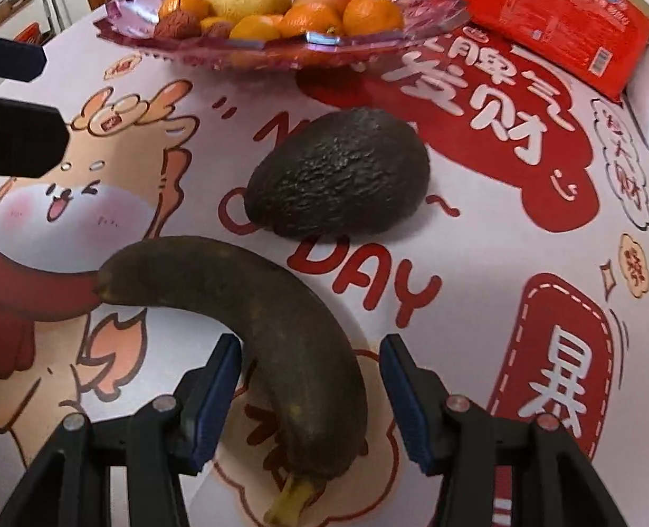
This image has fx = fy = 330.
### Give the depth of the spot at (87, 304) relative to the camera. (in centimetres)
roughly 13 cm

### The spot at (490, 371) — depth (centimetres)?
roughly 13 cm

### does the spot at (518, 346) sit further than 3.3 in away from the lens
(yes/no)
yes

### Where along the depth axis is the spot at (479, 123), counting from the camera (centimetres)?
roughly 20 cm

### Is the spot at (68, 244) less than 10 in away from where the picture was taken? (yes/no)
yes

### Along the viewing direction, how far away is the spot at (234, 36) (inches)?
roughly 6 in

